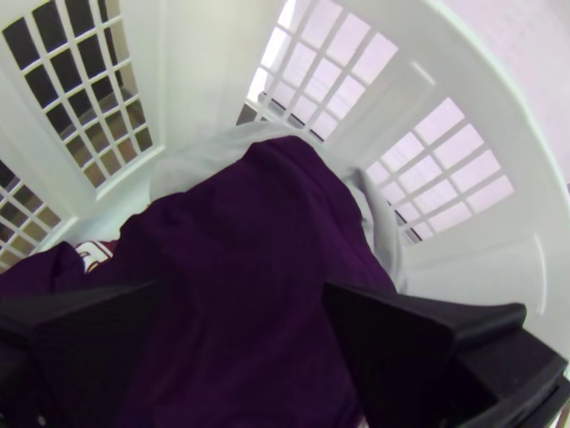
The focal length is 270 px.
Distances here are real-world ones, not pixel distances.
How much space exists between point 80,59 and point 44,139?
6.9 cm

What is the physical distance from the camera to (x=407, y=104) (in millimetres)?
159

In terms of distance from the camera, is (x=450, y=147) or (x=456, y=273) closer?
(x=450, y=147)

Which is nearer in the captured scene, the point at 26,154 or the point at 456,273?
the point at 26,154

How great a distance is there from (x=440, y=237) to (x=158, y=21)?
0.284 meters

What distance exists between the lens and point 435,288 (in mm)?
217

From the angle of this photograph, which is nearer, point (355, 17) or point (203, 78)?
point (355, 17)

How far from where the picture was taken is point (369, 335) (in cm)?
7.8

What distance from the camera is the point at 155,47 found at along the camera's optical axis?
6.88 inches

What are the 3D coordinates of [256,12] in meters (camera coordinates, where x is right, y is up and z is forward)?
(-0.014, 0.147, 0.160)

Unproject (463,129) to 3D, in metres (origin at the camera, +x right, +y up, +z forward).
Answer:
(0.119, 0.054, 0.145)

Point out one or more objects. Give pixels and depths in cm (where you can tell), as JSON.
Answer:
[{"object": "white plastic laundry basket", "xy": [206, 71], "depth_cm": 21.0}, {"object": "dark purple cloth garment", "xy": [253, 207]}]

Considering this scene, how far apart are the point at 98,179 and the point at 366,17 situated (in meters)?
0.271

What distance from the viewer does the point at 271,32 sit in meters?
0.171

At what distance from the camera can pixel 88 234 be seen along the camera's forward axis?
234 millimetres

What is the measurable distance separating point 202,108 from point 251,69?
68 mm

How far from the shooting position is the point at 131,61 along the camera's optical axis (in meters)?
0.169

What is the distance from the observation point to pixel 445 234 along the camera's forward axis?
0.198 meters
